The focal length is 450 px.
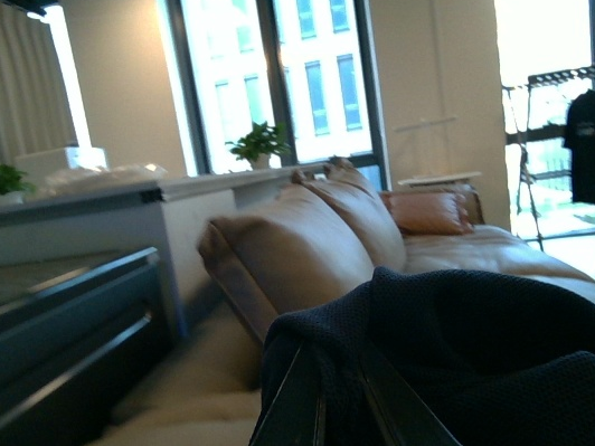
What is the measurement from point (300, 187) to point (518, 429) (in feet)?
4.028

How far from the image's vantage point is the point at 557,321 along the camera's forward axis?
10.0cm

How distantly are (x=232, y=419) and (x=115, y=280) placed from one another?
324 mm

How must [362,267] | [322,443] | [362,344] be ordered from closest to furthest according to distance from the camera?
[322,443] → [362,344] → [362,267]

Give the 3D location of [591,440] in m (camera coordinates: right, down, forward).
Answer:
(0.048, 0.036, 0.072)

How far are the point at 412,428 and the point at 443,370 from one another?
1.25 inches

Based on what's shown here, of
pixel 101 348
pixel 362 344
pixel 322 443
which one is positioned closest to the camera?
pixel 322 443

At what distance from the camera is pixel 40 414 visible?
474mm

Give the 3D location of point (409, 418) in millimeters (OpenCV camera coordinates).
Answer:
(17, 30, 67)

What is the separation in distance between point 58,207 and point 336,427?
95.3 cm

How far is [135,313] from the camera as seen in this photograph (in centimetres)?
70.2

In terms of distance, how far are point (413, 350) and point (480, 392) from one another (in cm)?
1.6

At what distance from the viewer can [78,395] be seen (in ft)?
1.761

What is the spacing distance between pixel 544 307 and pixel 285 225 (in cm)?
56.4

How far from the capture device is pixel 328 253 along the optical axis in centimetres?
69.9

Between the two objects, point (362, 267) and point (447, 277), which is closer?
point (447, 277)

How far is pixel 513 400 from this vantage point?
8.0cm

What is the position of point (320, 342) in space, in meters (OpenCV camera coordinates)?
(0.004, 0.022, 0.083)

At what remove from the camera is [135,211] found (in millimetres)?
857

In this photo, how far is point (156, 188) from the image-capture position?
2.756 feet

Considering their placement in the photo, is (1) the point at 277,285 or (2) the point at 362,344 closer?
(2) the point at 362,344

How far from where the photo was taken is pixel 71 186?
876 millimetres

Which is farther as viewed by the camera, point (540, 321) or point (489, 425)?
point (540, 321)
